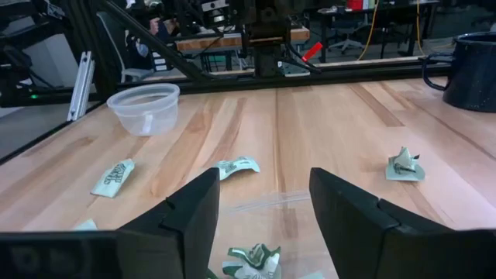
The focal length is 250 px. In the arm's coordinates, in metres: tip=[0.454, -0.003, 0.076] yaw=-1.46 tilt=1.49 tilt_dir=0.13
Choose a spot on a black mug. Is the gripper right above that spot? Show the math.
Black mug: at (469, 89)
Where the gripper would land: below the picture
Offset right in the picture ≈ 0.285 m
Offset up in the picture ≈ 0.244 m
Picture right, in the arm's axes = (cos(yaw), sin(yaw)) = (cos(-1.46), sin(-1.46)) = (0.111, -0.994)
Picture up, in the arm's axes = (-sin(yaw), cos(yaw)) = (0.994, 0.111)
Move = offset right × picture right + offset up × picture up = 0.285 × (0.111, -0.994) + 0.244 × (0.994, 0.111) = (0.274, -0.256) m
New position = tip + move = (0.454, -0.003) + (0.274, -0.256) = (0.728, -0.259) m
Length of the move = √(0.274² + (-0.256)²) = 0.375 m
Lined up (within 0.02 m)? 0.375 ≥ 0.02, so no
